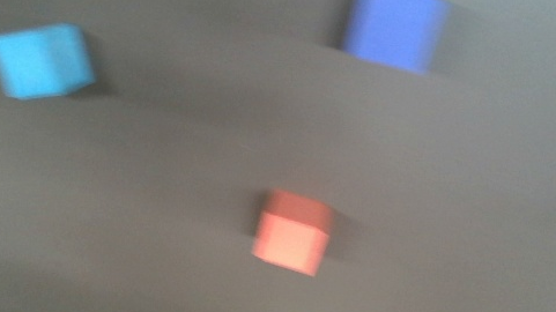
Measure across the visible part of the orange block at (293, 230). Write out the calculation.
True size ≈ 8.3 cm
Edges: (283, 265), (304, 197)
Size in pixels = √((304 − 283)² + (265 − 197)²) = 71 px
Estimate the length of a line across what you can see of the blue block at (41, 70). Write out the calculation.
True size ≈ 6.6 cm
Edges: (33, 28), (46, 96)
Size in pixels = √((46 − 33)² + (96 − 28)²) = 69 px
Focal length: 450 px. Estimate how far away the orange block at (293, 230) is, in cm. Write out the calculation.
Depth = focal length × true size ÷ size in pixels = 450 × 8.3 ÷ 71 = 52.6 cm
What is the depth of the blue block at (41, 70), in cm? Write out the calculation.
Depth = focal length × true size ÷ size in pixels = 450 × 6.6 ÷ 69 = 43.0 cm
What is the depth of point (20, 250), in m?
0.664
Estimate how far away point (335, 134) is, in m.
0.485
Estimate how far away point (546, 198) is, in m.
0.474
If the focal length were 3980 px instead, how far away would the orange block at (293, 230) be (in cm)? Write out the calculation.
Depth = focal length × true size ÷ size in pixels = 3980 × 8.3 ÷ 71 = 465.3 cm
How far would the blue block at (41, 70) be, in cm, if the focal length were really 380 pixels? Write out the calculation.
Depth = focal length × true size ÷ size in pixels = 380 × 6.6 ÷ 69 = 36.3 cm
